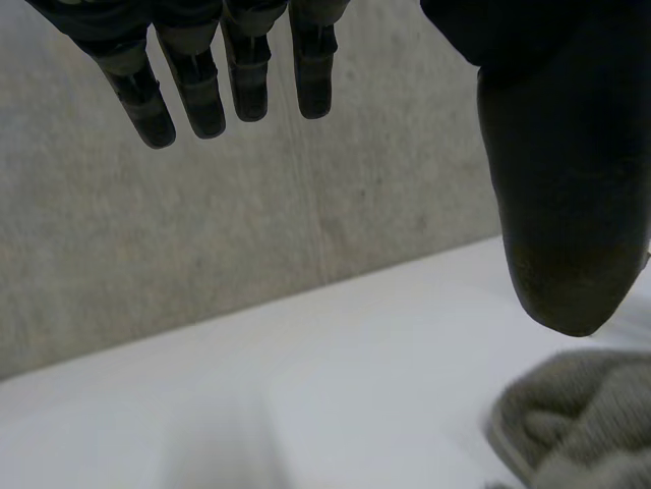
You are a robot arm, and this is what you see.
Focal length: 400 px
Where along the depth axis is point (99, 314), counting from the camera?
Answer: The estimated depth of point (99, 314) from the camera is 633 mm.
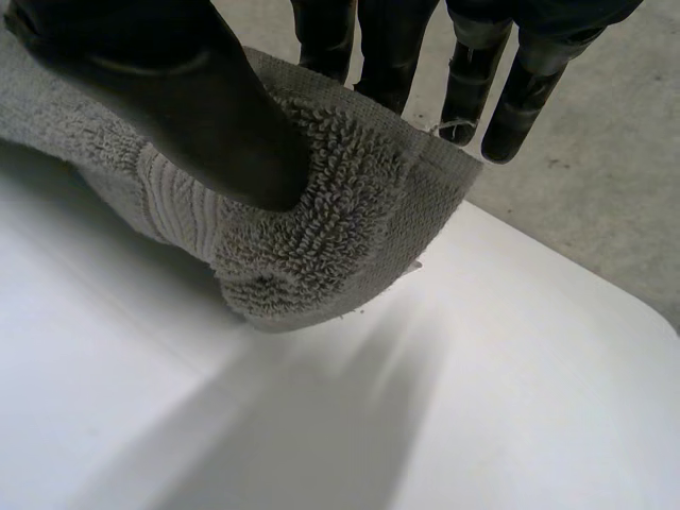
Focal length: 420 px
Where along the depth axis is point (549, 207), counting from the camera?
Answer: The estimated depth of point (549, 207) from the camera is 608 mm.
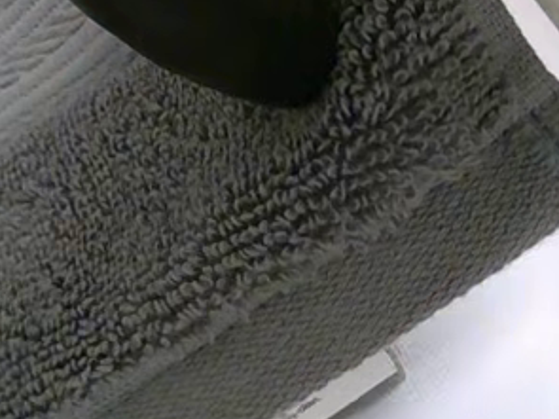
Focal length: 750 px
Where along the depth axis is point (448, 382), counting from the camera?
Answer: The estimated depth of point (448, 382) from the camera is 383 mm.
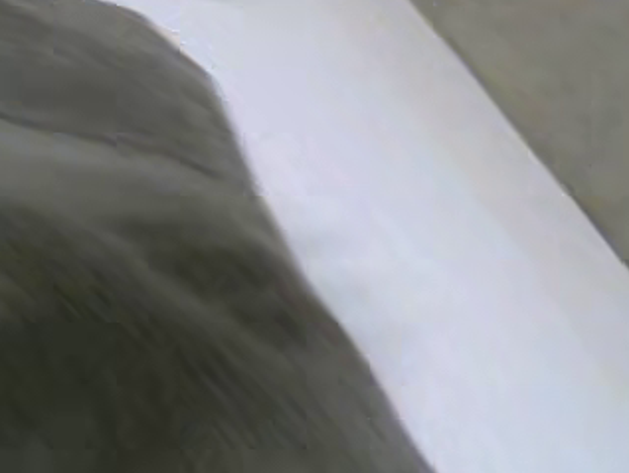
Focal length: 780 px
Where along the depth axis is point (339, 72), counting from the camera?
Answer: The estimated depth of point (339, 72) from the camera is 533 mm.
